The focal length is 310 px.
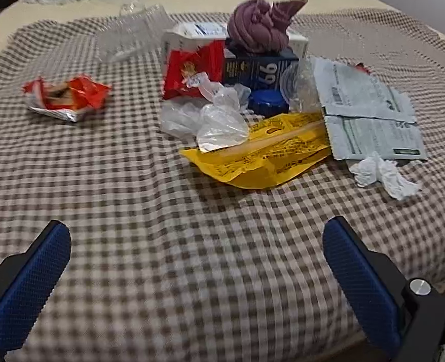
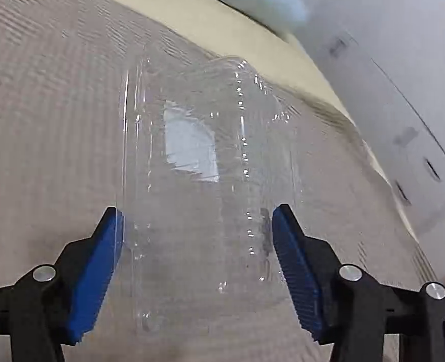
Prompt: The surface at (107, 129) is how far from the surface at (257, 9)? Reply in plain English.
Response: The 3D distance between the surface at (257, 9) and the surface at (107, 129) comes to 109.0 centimeters.

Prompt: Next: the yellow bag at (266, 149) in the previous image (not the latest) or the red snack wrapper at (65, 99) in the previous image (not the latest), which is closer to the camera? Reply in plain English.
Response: Weighing the yellow bag at (266, 149) in the previous image (not the latest) against the red snack wrapper at (65, 99) in the previous image (not the latest) for camera distance, the nearer is the yellow bag.

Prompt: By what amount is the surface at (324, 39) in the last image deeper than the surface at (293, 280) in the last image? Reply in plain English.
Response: Seen from the camera, the surface at (324, 39) in the last image lies further off than the surface at (293, 280) in the last image by about 191.1 centimeters.

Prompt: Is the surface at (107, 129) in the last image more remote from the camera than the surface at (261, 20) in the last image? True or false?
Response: false

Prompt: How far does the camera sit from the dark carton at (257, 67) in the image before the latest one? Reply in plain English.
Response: The distance between the lens and the dark carton at (257, 67) in the image before the latest one is 35.1 centimeters.

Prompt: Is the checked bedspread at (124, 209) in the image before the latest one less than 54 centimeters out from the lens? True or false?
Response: true

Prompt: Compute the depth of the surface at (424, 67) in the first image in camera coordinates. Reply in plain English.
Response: In camera coordinates, the surface at (424, 67) in the first image has a depth of 60.1 centimeters.

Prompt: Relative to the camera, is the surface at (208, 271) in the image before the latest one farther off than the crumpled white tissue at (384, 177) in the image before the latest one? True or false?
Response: false

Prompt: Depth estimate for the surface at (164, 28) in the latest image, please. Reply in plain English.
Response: From the lens, the surface at (164, 28) in the latest image is about 58.0 centimeters away.

